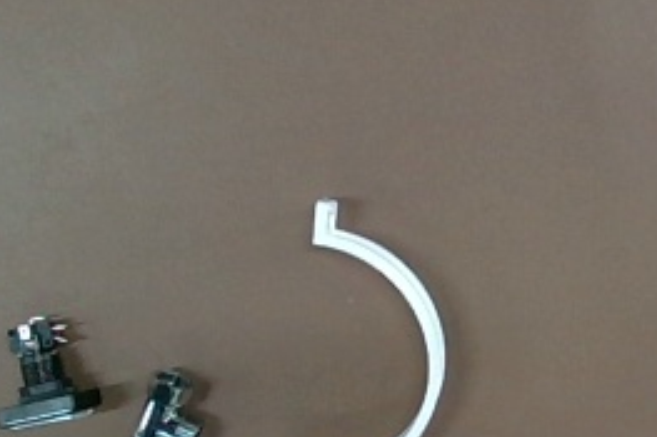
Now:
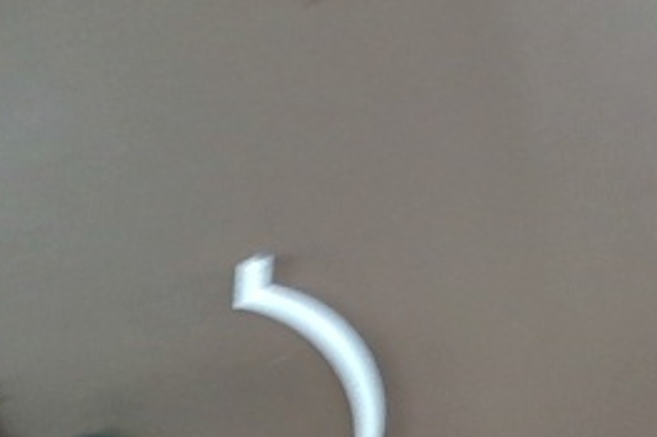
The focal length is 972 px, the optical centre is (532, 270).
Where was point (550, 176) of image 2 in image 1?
[617, 120]
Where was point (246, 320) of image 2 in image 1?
[318, 261]
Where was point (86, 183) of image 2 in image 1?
[167, 126]
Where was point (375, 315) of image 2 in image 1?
[444, 257]
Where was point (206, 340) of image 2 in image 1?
[280, 280]
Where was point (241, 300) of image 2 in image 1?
[314, 241]
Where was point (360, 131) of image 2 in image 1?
[431, 75]
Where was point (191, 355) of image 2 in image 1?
[265, 294]
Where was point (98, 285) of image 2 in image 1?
[178, 225]
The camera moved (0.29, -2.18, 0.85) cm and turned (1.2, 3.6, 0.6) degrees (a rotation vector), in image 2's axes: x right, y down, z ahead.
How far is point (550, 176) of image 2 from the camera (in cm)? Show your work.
In image 1: (617, 120)
Lens distortion: small
Without the rotation = (617, 120) rotated by (-1.2, -3.6, -0.6) degrees = (554, 141)
Disparity in y = 141 - 176 = -35 px
Pixels from centre = 141 - 270 = -129 px
Depth = (focal length * move down - pixels from centre * move ahead) / disparity = (972 * (-2.18) - (-129) * 0.85) / (-35) = (-2118.96 - (-109.65)) / (-35) = -2009.31 / (-35) = 57.4 cm
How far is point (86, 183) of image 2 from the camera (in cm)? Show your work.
In image 1: (167, 126)
Lens distortion: small
Without the rotation = (167, 126) rotated by (-1.2, -3.6, -0.6) degrees = (95, 147)
Disparity in y = 147 - 183 = -36 px
Pixels from centre = 147 - 270 = -123 px
Depth = (focal length * move down - pixels from centre * move ahead) / disparity = (972 * (-2.18) - (-123) * 0.85) / (-36) = (-2118.96 - (-104.55)) / (-36) = -2014.41 / (-36) = 56.0 cm
